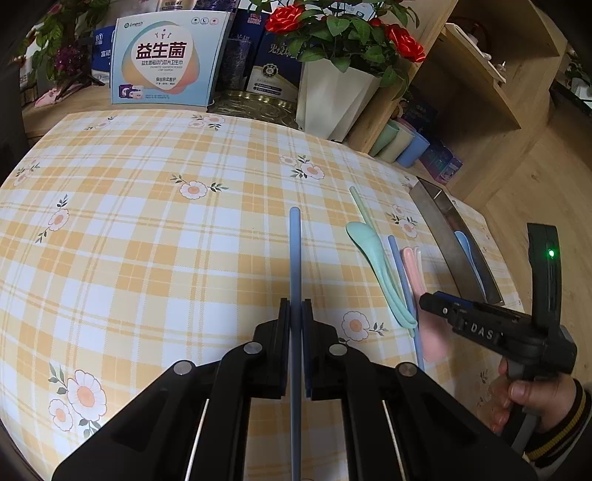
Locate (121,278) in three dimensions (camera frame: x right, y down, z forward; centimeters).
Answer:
(-14.1, 2.6, 14.6)

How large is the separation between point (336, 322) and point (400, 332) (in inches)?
3.08

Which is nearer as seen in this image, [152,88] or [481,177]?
[152,88]

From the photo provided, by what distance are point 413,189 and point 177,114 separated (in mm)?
470

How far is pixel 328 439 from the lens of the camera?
4.96 inches

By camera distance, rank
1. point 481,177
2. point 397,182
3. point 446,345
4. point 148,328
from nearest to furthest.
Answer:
point 148,328
point 446,345
point 397,182
point 481,177

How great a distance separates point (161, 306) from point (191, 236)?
0.234 feet

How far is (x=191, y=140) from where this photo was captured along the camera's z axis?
280mm

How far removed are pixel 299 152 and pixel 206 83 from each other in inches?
11.10

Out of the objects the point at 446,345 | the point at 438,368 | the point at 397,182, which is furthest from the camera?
the point at 397,182

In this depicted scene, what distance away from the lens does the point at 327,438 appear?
12.7cm

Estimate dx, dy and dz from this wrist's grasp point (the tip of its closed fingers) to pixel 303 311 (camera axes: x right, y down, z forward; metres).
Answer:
(0.005, -0.003, -0.024)

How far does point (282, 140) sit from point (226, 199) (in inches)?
7.32

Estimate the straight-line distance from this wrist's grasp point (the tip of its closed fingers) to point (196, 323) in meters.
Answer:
0.079

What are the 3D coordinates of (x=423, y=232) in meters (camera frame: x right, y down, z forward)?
(0.219, -0.024, 0.343)

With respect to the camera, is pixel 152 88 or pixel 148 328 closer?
pixel 148 328

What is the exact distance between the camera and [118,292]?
0.138 metres

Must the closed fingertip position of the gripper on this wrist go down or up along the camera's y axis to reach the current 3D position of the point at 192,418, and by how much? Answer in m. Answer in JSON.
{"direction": "down", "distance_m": 0.018}

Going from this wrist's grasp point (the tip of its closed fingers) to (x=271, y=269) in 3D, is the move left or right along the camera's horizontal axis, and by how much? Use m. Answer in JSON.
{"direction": "left", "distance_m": 0.020}

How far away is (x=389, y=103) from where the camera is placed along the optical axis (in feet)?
1.161

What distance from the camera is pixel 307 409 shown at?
0.139 meters

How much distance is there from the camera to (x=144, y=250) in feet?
0.550

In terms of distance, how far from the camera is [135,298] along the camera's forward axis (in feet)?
0.467

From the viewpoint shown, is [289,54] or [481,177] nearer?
[289,54]

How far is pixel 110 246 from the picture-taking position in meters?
0.155

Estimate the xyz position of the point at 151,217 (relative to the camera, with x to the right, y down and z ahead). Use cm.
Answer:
(-13.8, -2.8, 18.9)

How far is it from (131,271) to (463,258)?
41.6 cm
